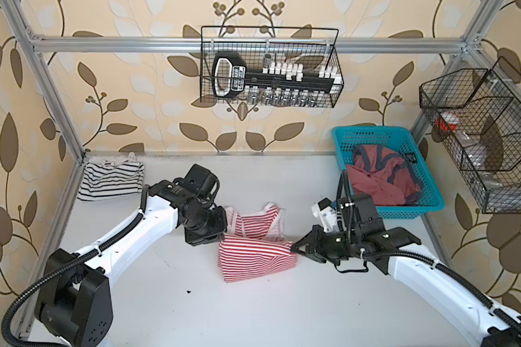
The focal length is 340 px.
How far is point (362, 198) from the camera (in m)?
0.660
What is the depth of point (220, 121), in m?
1.159
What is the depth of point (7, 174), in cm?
87.5
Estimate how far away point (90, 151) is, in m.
1.272
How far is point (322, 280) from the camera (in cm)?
92.6
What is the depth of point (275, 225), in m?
1.024
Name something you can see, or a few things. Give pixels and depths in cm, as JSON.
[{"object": "black white striped tank top", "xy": [105, 179], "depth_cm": 112.2}, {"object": "black vial rack", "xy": [279, 83], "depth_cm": 84.9}]
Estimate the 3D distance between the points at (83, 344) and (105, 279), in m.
0.096
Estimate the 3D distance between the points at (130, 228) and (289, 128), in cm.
80.6
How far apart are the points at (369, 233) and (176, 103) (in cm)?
71.3
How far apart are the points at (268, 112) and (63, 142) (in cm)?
71.6
